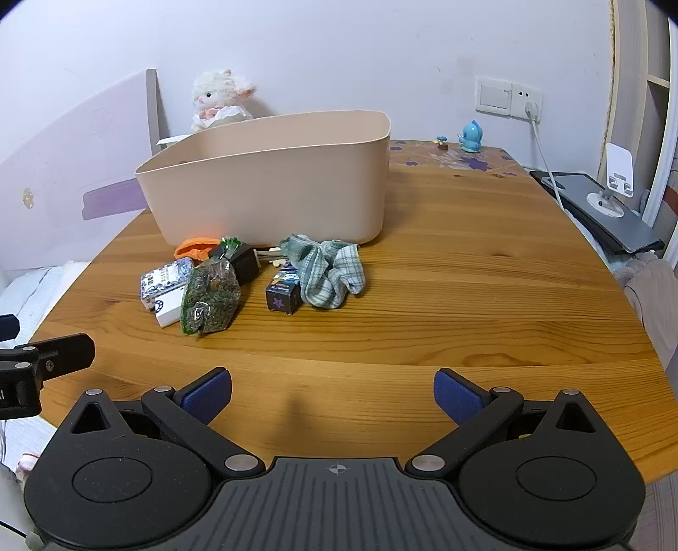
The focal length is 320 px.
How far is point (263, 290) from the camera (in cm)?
29.4
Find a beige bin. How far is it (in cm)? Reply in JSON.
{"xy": [259, 180], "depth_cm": 27.9}
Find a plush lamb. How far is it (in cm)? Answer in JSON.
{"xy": [220, 92], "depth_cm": 52.8}
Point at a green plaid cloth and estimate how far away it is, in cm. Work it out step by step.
Location: (328, 266)
Edge pixels: (299, 277), (357, 252)
Apparent size = sqrt((357 - 299)**2 + (277 - 252)**2) = 63 px
True size ~ 5.2 cm
Distance from the camera = focal length * true size / apparent size = 320 * 5.2 / 63 = 26.4 cm
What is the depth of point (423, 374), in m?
0.214
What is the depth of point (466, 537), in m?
0.036
